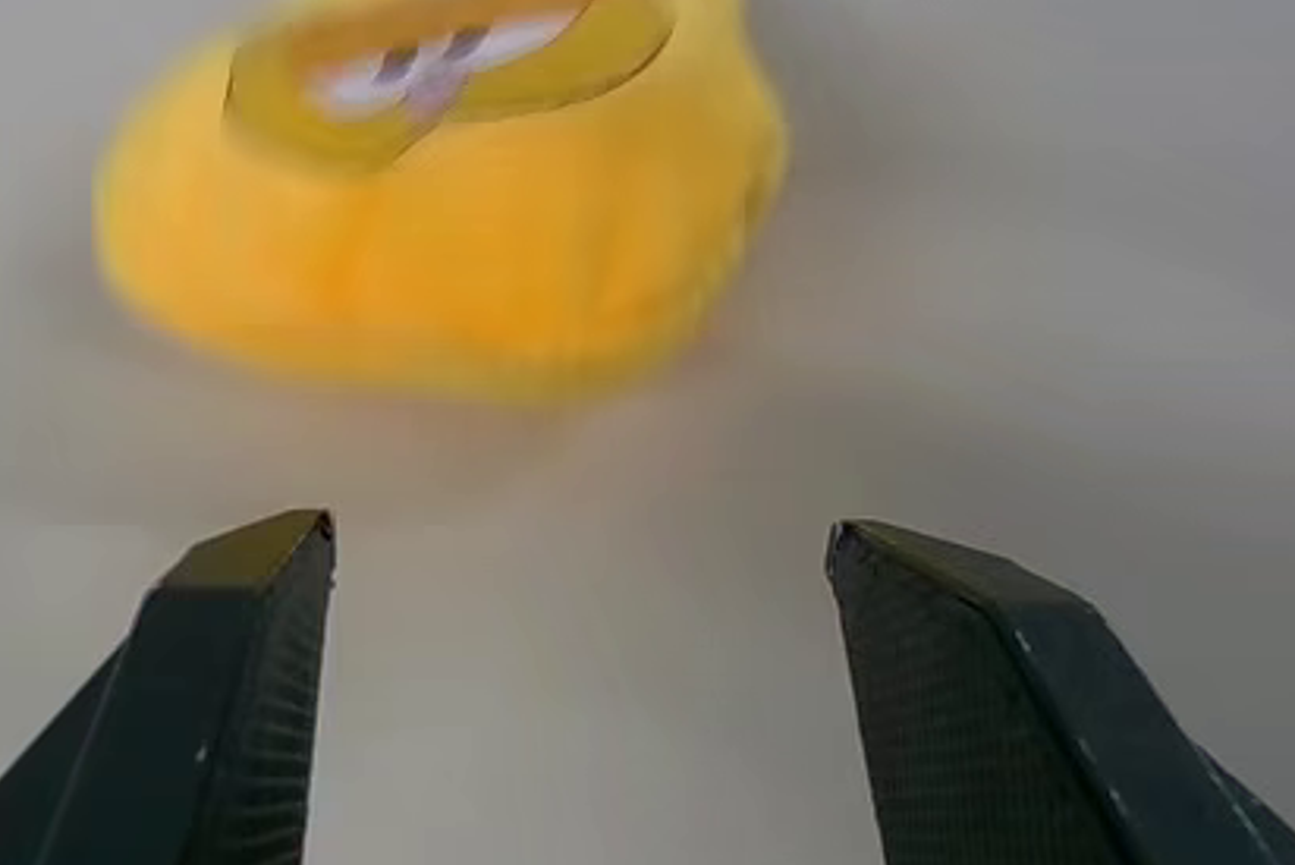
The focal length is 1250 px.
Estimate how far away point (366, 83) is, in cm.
19.2
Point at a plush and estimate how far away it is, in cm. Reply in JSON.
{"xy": [476, 177], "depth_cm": 18.0}
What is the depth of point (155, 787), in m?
0.064
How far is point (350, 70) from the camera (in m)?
0.195
